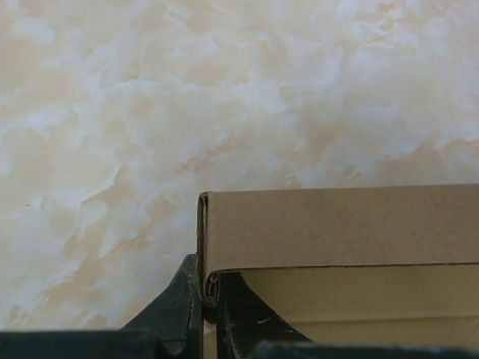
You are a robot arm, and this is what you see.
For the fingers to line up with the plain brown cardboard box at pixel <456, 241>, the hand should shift 5.4 cm right.
